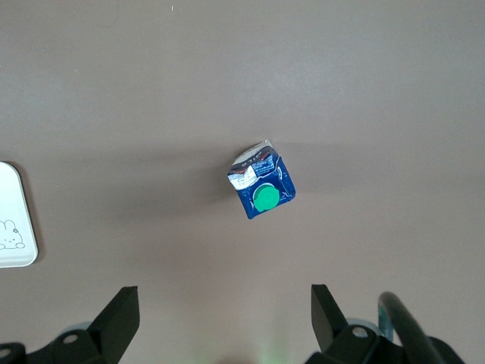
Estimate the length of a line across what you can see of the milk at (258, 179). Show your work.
Physical size ≈ 7.4 cm
Endpoints: (236, 191), (285, 166)
Apparent size = √((285 − 236)² + (191 − 166)²) = 55 px
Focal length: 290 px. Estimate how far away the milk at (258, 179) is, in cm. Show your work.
Distance = focal length × physical size / apparent size = 290 × 7.4 / 55 = 39.0 cm
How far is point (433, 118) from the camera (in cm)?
53.5
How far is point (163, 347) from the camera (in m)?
0.65
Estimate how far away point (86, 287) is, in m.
0.62
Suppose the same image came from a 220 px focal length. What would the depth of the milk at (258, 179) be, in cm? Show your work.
Distance = focal length × physical size / apparent size = 220 × 7.4 / 55 = 29.6 cm
